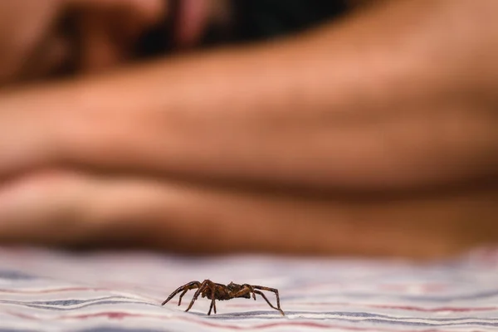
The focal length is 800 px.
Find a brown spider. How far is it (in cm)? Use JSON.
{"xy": [222, 293], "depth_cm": 25.4}
